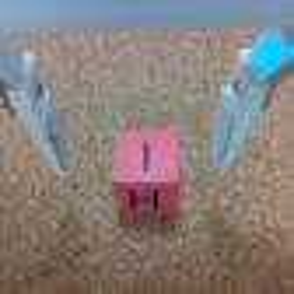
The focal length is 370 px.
From the viewpoint of this photo, the pink block at (145, 176) is 19.2 cm away.
The width across the pink block at (145, 176) works out to 3.3 cm.
The longest measurement of the pink block at (145, 176) is around 4.8 cm.
